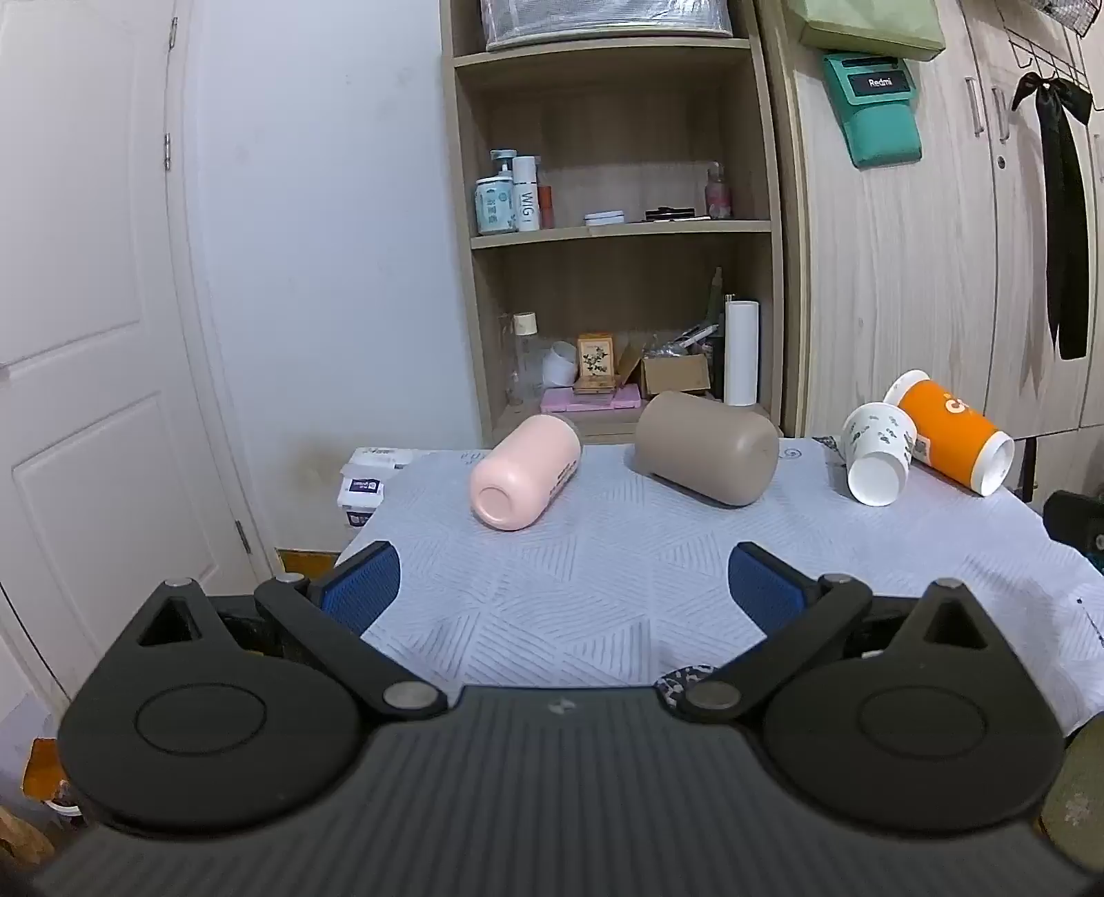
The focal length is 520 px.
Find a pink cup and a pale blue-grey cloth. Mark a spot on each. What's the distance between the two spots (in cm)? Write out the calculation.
Pink cup: at (511, 487), depth ≈ 36.8 cm
Pale blue-grey cloth: at (611, 590), depth ≈ 31.5 cm
Difference across the image ≈ 9.0 cm
Depth difference = 36.8 - 31.5 = 5.3 cm
Distance = √(difference across the image² + depth difference²) = √(9.0² + 5.3²) = 10.4 cm
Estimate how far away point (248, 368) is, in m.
1.216
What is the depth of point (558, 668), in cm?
25.4
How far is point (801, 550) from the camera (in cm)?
32.7
